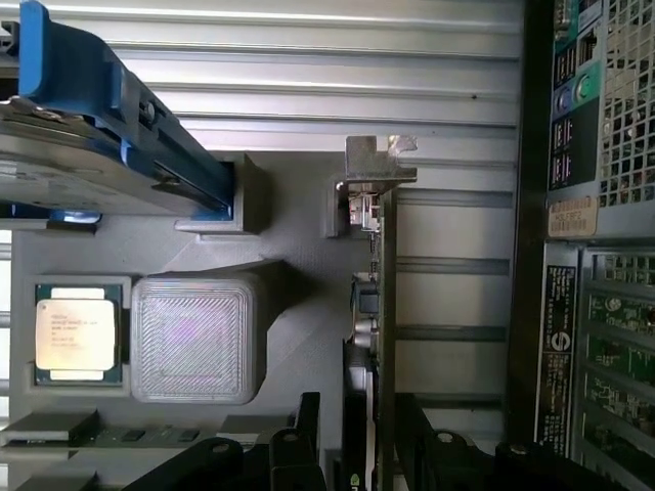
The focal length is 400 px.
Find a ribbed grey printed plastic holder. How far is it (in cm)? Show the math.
Position in the image: (201, 322)
Edge pixels: (206, 271), (206, 402)
Size in the image = 402 - 271 = 131 px
True size: about 2.9 cm
Distance = focal length * true size / size in the image = 400 * 2.9 / 131 = 8.9 cm
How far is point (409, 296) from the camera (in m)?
0.233
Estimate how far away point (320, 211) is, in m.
0.228
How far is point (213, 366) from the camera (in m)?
0.086
